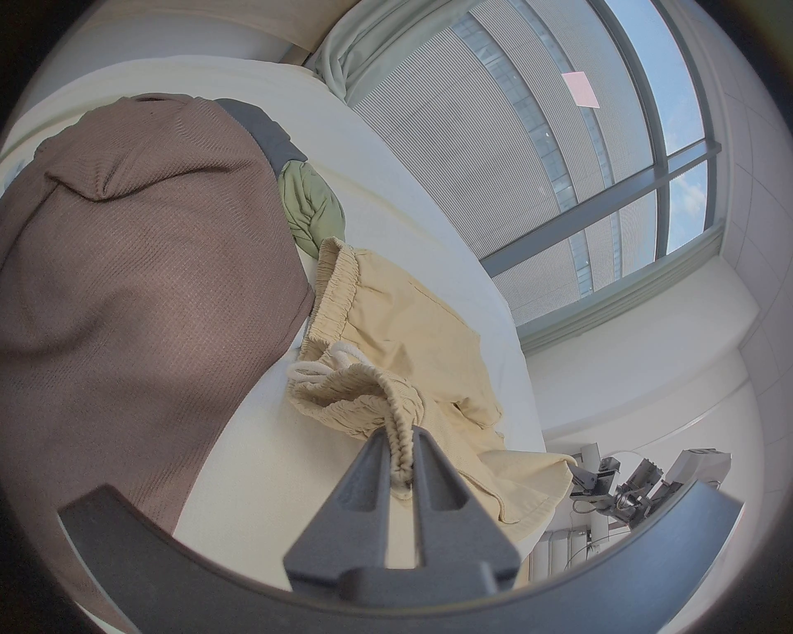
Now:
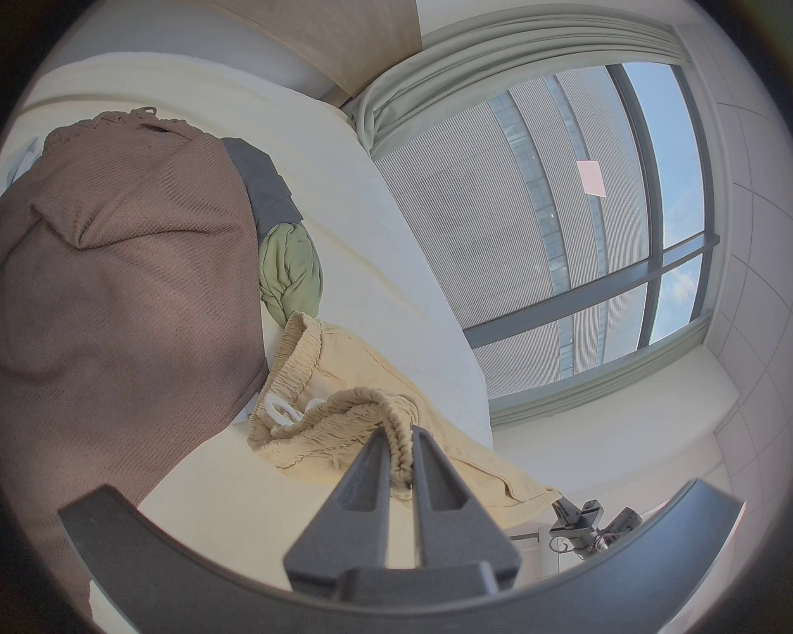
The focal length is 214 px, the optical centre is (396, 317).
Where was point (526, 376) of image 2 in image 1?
[547, 300]
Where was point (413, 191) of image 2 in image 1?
[398, 131]
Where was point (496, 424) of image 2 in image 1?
[527, 350]
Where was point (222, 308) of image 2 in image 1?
[259, 233]
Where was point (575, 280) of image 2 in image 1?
[582, 197]
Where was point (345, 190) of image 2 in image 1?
[335, 137]
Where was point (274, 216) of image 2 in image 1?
[282, 155]
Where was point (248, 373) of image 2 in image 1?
[297, 295]
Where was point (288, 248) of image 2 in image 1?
[304, 180]
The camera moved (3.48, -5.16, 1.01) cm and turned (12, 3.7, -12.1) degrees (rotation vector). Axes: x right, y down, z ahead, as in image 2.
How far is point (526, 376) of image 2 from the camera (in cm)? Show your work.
Same point in image 1: (547, 300)
Lens distortion: too large to triangulate
Depth ≈ 162.7 cm
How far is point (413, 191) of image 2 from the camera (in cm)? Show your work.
Same point in image 1: (398, 131)
Lens distortion: too large to triangulate
Depth ≈ 105.3 cm
